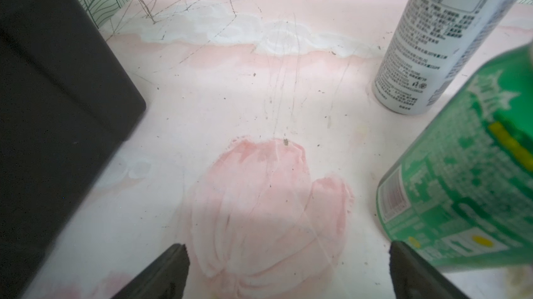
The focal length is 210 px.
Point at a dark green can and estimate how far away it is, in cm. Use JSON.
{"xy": [484, 194], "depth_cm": 6.9}
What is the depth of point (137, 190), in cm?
15.5
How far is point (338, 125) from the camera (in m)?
0.189
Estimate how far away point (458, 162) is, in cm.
7.5
